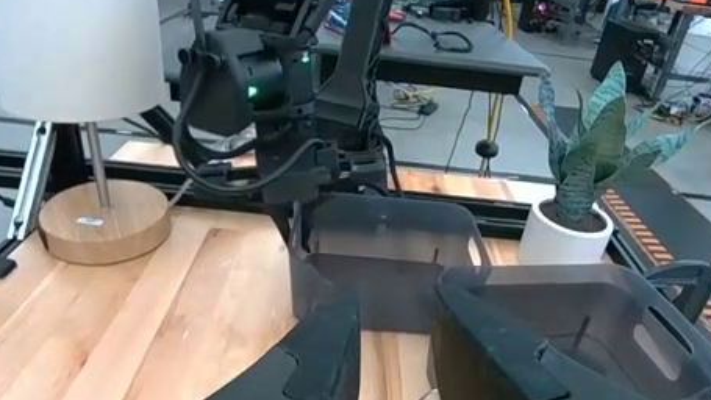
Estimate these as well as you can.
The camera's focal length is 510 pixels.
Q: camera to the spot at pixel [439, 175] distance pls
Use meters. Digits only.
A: 0.83
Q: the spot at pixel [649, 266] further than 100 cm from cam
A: no
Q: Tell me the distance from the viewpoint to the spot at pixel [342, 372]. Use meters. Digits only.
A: 0.07
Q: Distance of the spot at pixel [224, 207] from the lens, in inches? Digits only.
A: 27
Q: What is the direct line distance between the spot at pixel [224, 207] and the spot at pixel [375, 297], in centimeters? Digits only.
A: 28
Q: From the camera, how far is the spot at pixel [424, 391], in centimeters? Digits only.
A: 45
